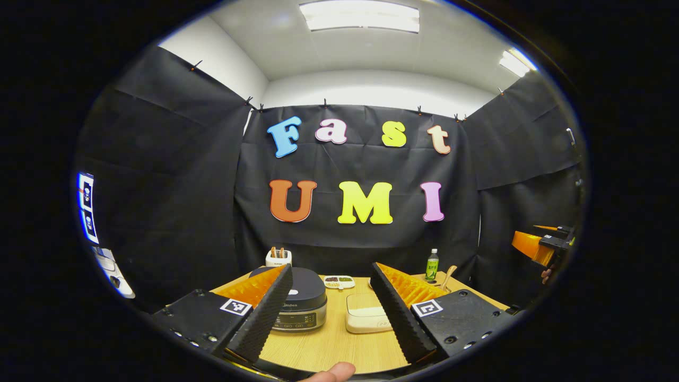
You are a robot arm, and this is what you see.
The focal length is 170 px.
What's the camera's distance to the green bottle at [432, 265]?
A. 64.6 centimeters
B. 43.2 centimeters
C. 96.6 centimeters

A

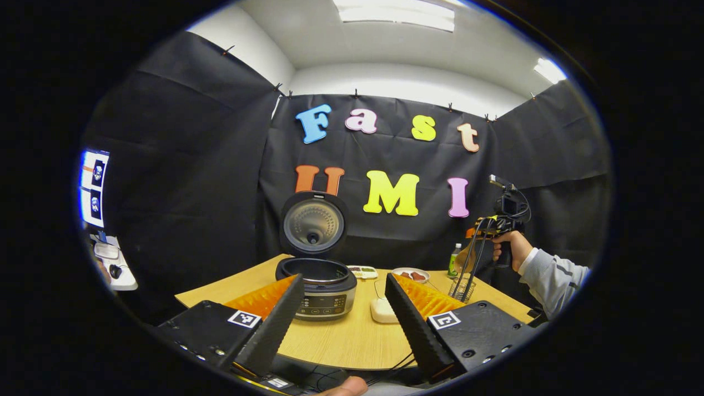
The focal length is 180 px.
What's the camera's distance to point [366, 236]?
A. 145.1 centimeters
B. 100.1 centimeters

B

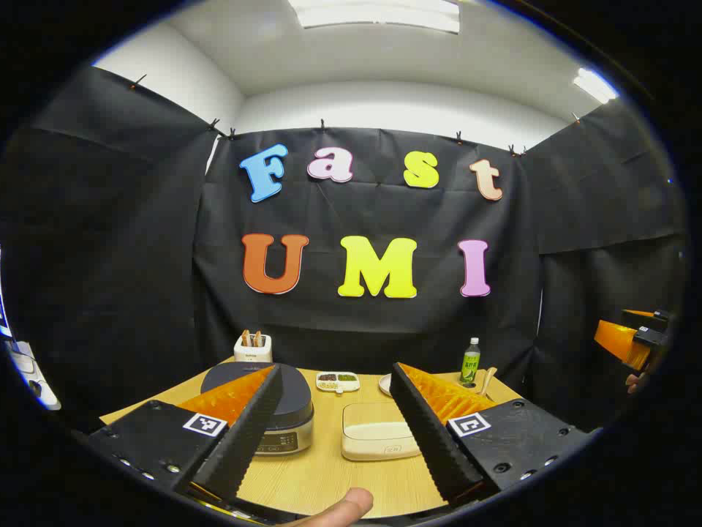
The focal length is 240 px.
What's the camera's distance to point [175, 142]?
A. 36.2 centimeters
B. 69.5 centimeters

B

